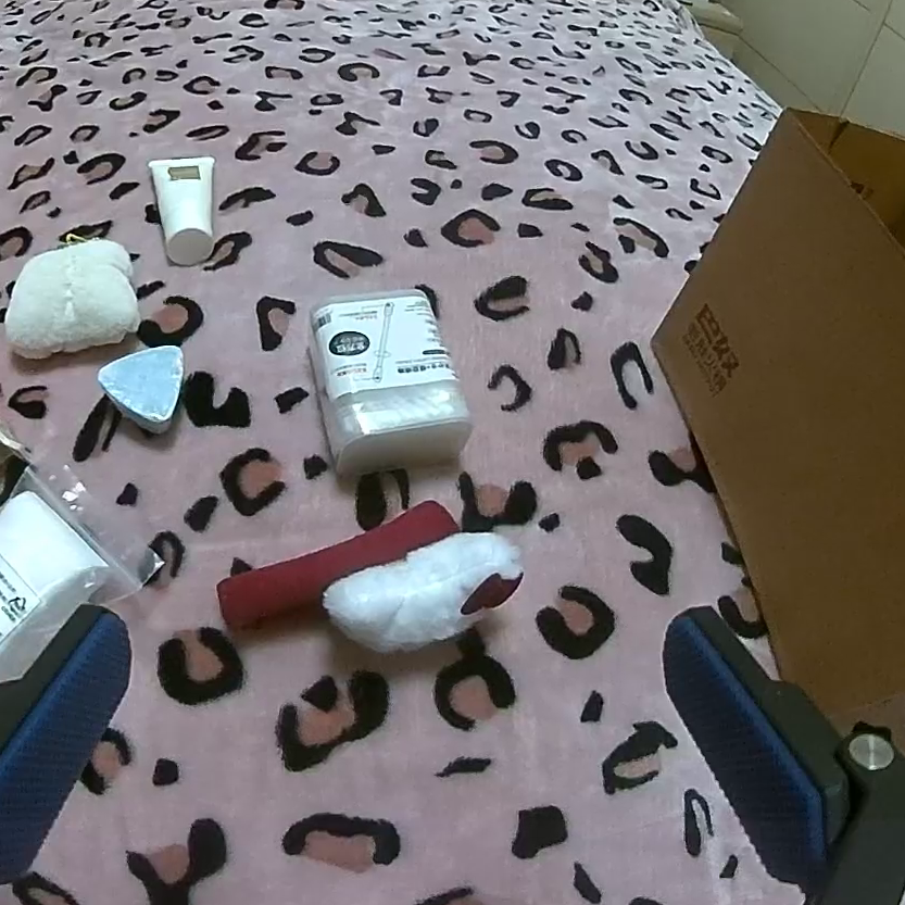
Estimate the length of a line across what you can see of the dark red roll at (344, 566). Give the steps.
Real size: about 9.9 cm
Edge pixels: (222, 614), (456, 524)
Size in the image = sqrt((456 - 222)^2 + (614 - 524)^2) = 251 px
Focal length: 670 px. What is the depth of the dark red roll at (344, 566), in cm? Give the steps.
Distance = focal length * real size / size in the image = 670 * 9.9 / 251 = 26.4 cm
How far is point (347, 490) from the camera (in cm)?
30.3
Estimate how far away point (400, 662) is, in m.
0.261
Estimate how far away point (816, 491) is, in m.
0.243
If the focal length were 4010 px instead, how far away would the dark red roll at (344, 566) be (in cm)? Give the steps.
Distance = focal length * real size / size in the image = 4010 * 9.9 / 251 = 158.2 cm
